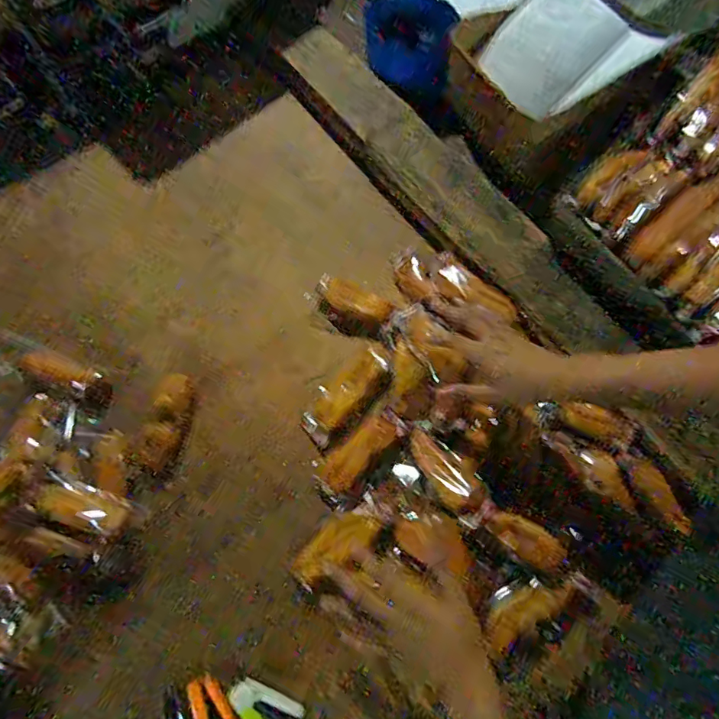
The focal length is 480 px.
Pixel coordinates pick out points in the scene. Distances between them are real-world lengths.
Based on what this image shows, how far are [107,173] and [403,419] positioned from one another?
57.4cm

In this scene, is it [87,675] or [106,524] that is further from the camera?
[106,524]

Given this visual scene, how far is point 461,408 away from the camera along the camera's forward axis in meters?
0.654

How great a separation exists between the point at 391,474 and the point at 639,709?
0.357m

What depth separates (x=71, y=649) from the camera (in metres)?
0.516

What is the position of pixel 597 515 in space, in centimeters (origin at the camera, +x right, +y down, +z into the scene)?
(30.1, 19.7, 59.2)

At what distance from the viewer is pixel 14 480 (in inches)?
23.38

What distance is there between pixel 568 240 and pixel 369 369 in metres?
0.332

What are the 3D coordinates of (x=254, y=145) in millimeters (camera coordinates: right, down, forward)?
(-177, -360, 823)

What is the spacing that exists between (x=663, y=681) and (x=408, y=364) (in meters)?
0.459

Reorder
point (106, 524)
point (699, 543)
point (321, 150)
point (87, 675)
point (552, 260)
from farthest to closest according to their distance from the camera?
point (321, 150) → point (552, 260) → point (106, 524) → point (699, 543) → point (87, 675)

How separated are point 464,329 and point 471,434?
0.483ft

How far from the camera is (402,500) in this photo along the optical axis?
618 mm

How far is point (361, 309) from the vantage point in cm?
72.3

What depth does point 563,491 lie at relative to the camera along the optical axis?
613 mm

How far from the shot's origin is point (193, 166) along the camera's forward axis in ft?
2.621

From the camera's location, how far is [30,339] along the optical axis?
68.7 cm

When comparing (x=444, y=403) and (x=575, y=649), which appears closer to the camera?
(x=575, y=649)

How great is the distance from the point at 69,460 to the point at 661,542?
75.6cm

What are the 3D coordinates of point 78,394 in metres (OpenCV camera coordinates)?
(-0.402, 0.051, 0.697)

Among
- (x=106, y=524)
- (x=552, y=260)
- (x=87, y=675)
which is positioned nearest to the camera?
(x=87, y=675)

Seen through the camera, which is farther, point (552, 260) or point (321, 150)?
point (321, 150)

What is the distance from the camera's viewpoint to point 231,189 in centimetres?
82.9
